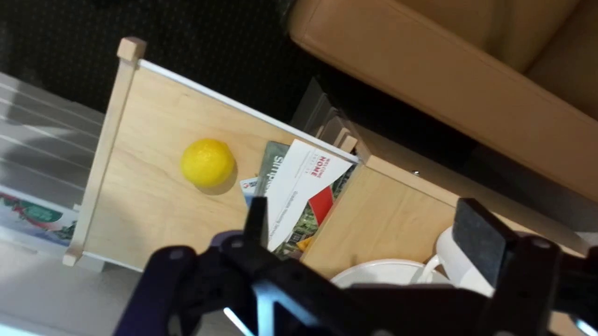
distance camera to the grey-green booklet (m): 0.516
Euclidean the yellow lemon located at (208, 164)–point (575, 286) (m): 0.411
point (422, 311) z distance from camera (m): 0.087
